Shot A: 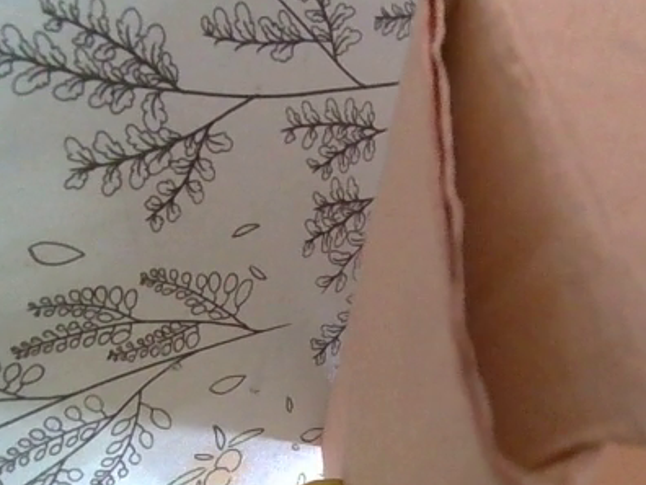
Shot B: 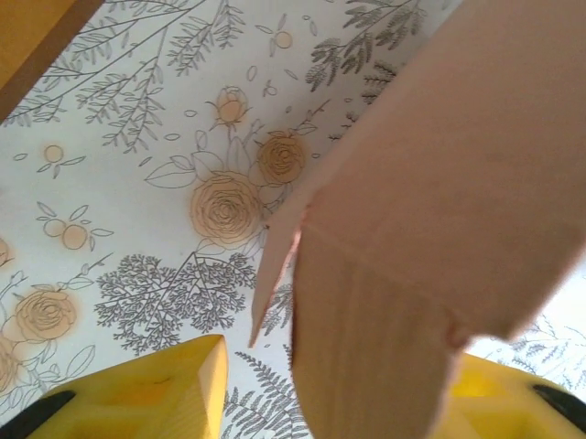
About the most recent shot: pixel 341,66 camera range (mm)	204
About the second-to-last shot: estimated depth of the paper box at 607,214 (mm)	55
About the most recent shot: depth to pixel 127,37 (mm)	177
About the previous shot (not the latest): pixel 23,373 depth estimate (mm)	92
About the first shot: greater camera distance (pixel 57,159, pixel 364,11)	pixel 364,11
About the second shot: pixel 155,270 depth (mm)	192
